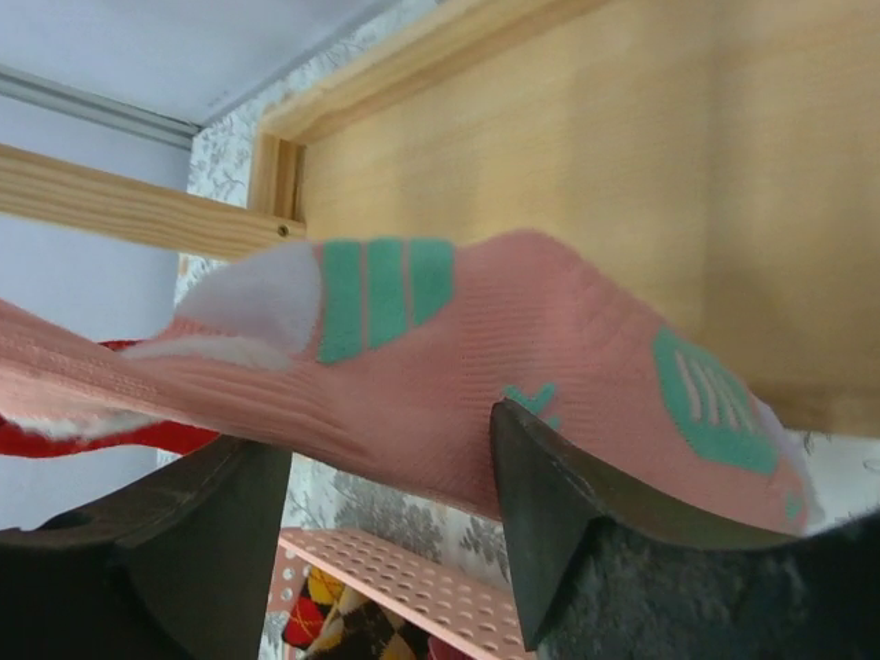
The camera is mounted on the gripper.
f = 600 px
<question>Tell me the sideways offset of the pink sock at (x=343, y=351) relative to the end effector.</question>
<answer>0.4 inches left</answer>
